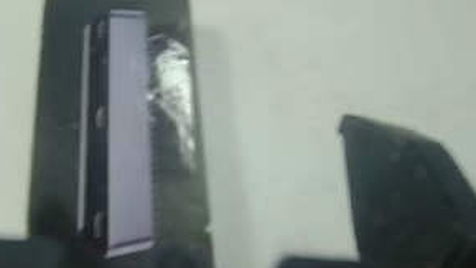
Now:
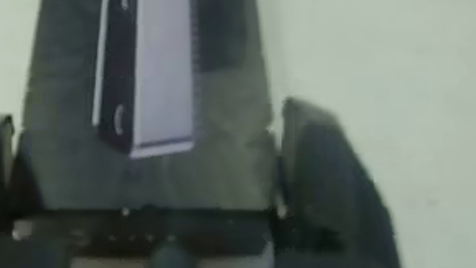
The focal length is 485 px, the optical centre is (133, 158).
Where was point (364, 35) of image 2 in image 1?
[266, 57]
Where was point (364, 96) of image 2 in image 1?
[274, 110]
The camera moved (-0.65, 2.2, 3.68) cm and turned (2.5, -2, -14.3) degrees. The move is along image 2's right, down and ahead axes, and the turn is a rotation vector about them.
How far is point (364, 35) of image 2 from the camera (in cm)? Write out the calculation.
In image 1: (266, 57)
Lens distortion: small
Corrected for the turn = (266, 57) rotated by (-2.5, 2, 14.3) degrees = (302, 116)
Parallax in y = 116 - 35 = 81 px
Pixels from centre = 116 - 158 = -42 px
Depth = (focal length * move down - pixels from centre * move ahead) / parallax = (485 * 2.2 - (-42) * 3.68) / 81 = (1067 - (-154.56)) / 81 = 1221.56 / 81 = 15.1 cm
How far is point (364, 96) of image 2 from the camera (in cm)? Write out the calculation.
In image 1: (274, 110)
Lens distortion: small
Corrected for the turn = (274, 110) rotated by (-2.5, 2, 14.3) degrees = (297, 169)
Parallax in y = 169 - 96 = 73 px
Pixels from centre = 169 - 158 = 11 px
Depth = (focal length * move down - pixels from centre * move ahead) / parallax = (485 * 2.2 - 11 * 3.68) / 73 = (1067 - 40.48) / 73 = 1026.52 / 73 = 14.1 cm
